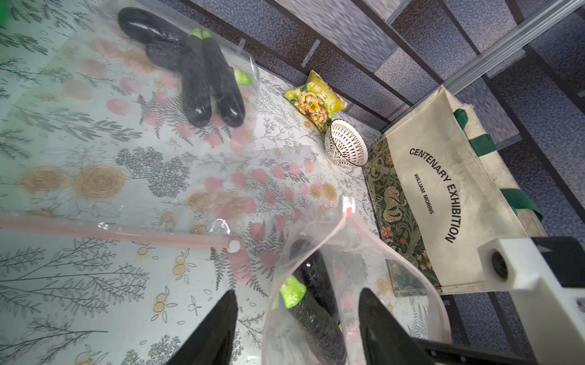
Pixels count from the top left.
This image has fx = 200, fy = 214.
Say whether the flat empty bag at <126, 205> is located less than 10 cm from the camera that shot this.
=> No
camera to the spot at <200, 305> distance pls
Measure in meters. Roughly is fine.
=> About 0.23 m
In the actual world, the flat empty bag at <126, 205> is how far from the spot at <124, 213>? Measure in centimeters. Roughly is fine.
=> About 1 cm
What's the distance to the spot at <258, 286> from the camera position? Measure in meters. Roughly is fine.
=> About 0.28 m
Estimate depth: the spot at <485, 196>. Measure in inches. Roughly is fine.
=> About 13 in
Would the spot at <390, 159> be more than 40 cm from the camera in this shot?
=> Yes
